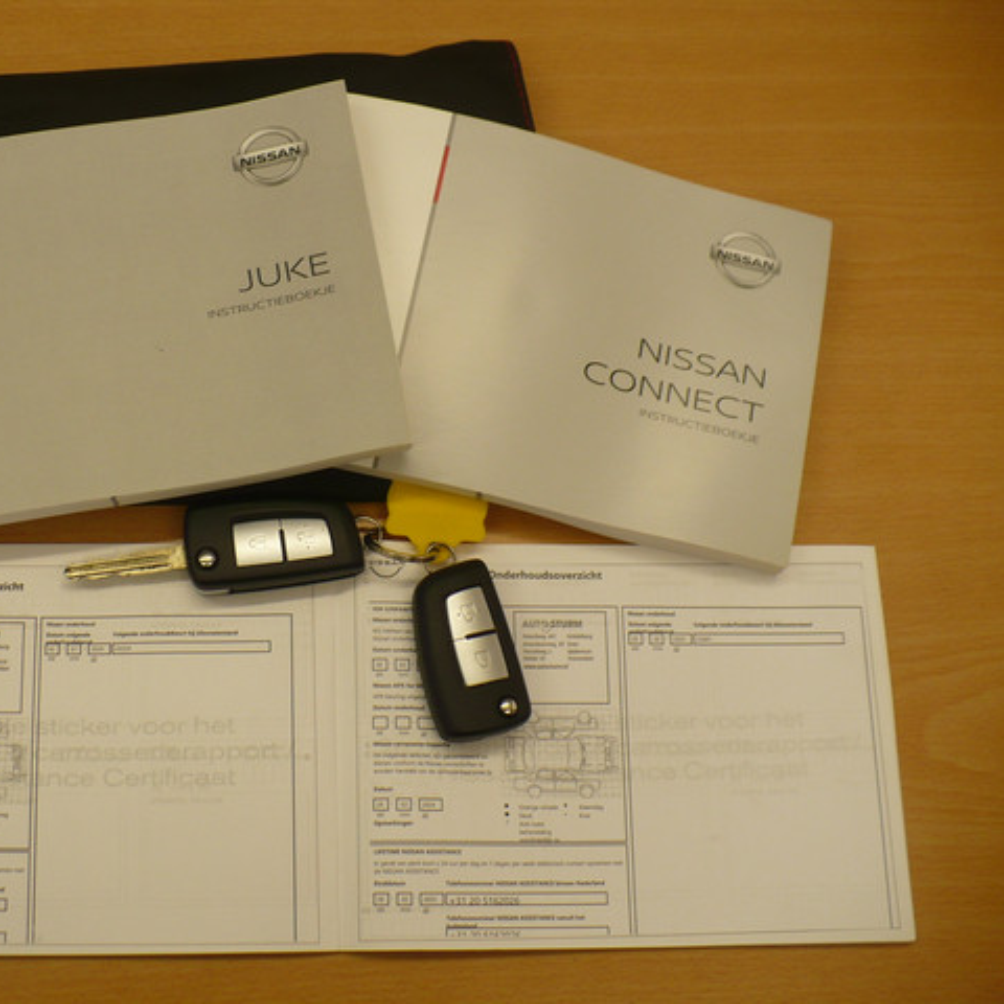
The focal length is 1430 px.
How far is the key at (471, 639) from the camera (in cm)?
53.3
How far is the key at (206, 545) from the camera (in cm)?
53.9
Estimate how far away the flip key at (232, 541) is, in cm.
53.9
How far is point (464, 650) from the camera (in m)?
0.526
